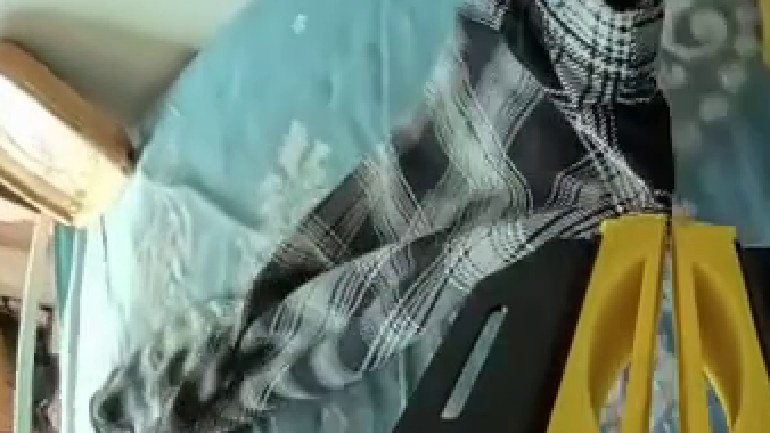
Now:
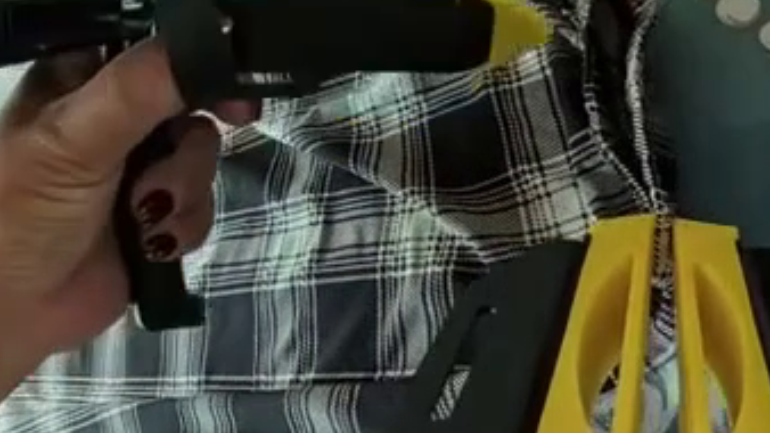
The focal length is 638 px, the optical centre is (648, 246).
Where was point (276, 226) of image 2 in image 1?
hidden
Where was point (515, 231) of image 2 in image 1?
hidden
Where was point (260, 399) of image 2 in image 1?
out of view
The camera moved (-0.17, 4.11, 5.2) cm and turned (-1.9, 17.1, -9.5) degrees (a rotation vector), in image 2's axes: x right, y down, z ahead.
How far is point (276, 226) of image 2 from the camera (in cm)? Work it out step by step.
Match in image 1: hidden, so can't triangulate
Depth by eye ≈ 28.6 cm
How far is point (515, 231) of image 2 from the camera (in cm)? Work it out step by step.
Match in image 1: hidden, so can't triangulate
Depth by eye ≈ 25.5 cm
